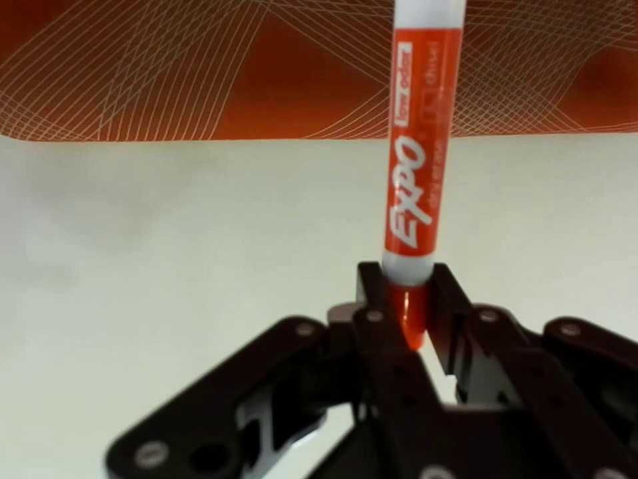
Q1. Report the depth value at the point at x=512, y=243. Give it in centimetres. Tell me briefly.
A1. About 108.4 centimeters.

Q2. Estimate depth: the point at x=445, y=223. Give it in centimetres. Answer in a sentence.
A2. The depth is 105.7 centimeters.

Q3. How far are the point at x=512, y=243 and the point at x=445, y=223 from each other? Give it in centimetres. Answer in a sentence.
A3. My estimate is 16.3 centimeters.

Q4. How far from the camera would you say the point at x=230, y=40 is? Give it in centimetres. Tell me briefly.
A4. Around 81.1 centimeters.

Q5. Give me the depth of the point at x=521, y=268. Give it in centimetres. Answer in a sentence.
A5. It's 109.2 centimeters away.

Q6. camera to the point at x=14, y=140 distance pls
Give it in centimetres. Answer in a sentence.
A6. The camera is 88.7 centimeters from the point at x=14, y=140.

